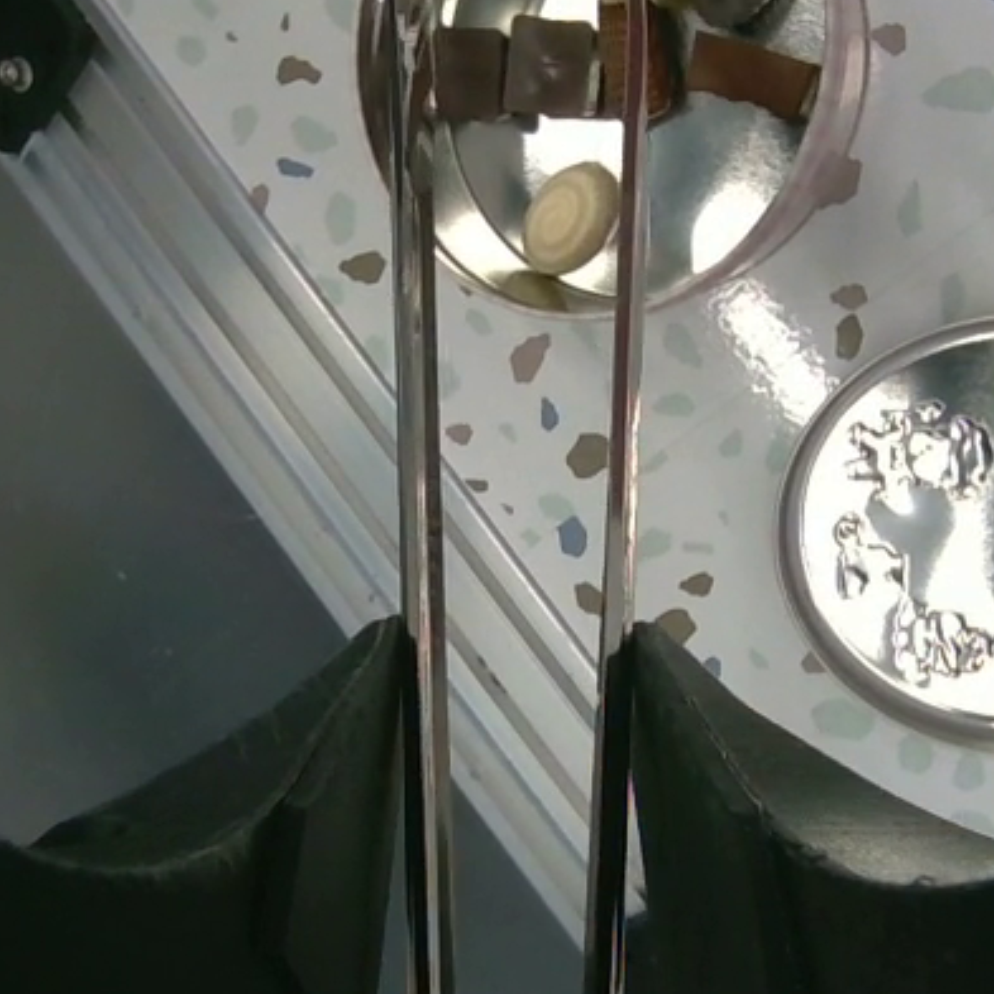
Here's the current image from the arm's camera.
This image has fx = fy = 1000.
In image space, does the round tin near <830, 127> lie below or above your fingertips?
above

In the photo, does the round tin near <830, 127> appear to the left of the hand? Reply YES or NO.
NO

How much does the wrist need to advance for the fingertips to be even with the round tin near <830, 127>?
17.9 centimetres

